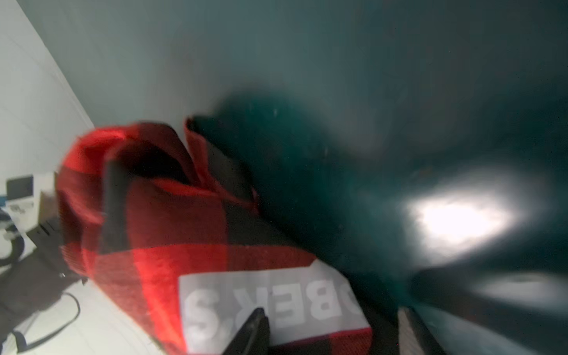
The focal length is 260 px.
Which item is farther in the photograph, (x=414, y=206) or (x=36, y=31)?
(x=36, y=31)

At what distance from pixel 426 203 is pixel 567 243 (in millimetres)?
32

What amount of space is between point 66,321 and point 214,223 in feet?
2.52

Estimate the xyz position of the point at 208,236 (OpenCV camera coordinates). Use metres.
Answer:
(-0.030, 0.023, 0.117)

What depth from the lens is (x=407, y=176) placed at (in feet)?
0.24

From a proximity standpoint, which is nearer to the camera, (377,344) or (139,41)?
(377,344)

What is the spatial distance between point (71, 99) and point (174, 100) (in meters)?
0.58

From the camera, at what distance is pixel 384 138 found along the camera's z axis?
0.07m

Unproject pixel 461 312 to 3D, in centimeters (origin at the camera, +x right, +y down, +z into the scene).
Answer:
(5.9, 4.2, 8.0)

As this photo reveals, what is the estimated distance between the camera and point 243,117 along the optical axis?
0.13m

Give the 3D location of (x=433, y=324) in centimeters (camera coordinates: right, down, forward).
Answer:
(5.7, 5.3, 9.3)

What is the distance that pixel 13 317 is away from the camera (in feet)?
1.15

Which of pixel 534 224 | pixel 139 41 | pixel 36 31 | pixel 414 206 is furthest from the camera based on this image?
pixel 36 31

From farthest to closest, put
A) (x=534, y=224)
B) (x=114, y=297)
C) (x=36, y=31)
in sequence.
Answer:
(x=36, y=31)
(x=114, y=297)
(x=534, y=224)

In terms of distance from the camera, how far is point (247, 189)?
6.01 inches

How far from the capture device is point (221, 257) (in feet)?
0.37

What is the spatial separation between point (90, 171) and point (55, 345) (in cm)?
76.1

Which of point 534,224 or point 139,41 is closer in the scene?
point 534,224

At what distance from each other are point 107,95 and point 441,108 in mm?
398

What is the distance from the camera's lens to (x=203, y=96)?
15.5 centimetres

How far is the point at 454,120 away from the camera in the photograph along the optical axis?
5.8 cm

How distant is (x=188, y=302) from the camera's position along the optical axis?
105 mm

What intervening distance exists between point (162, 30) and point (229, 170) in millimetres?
83
